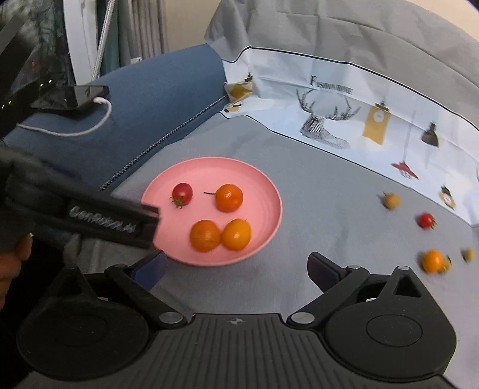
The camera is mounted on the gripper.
1. Viewed in portrait after an anticlockwise quarter-turn, does the yellow round fruit at pixel (391, 200) lie toward the bottom or top?
top
2. Is it accurate to tell a viewer of this photo that the red tomato at pixel (182, 193) sits on the left side of the yellow round fruit at pixel (391, 200)?
yes
